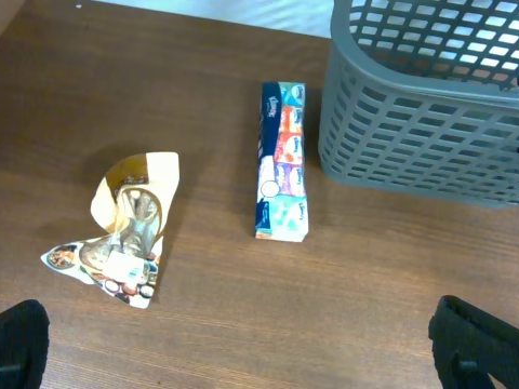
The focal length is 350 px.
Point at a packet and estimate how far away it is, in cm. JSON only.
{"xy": [111, 260], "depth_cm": 45.8}
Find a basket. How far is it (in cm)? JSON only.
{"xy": [436, 131], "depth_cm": 38.6}
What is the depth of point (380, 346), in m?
0.476
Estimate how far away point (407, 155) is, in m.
0.455
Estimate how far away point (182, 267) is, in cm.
50.4
